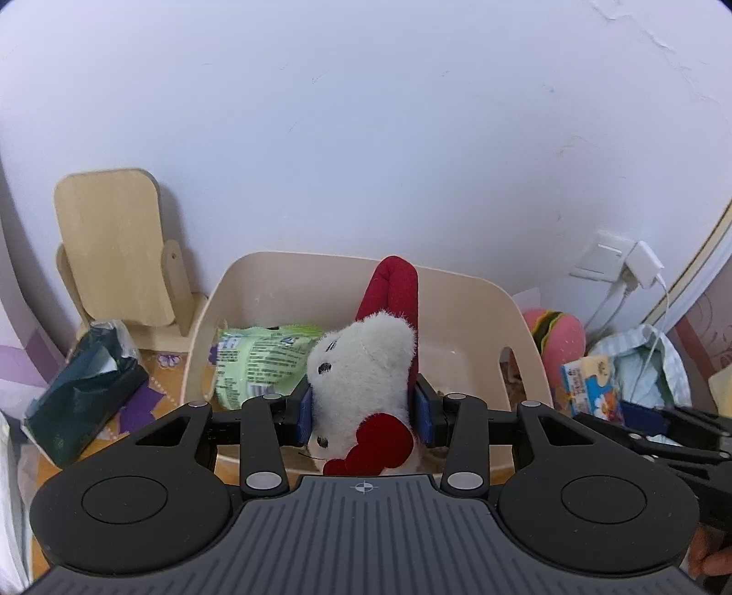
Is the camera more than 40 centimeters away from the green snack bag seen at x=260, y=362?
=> no
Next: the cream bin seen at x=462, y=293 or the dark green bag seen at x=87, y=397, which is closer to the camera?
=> the dark green bag
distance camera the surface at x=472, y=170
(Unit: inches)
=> 13.0 inches
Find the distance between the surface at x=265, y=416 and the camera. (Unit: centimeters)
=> 9.0 centimeters
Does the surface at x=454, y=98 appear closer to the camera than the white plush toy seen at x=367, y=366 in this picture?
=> no
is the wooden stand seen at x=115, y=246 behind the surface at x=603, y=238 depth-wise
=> no
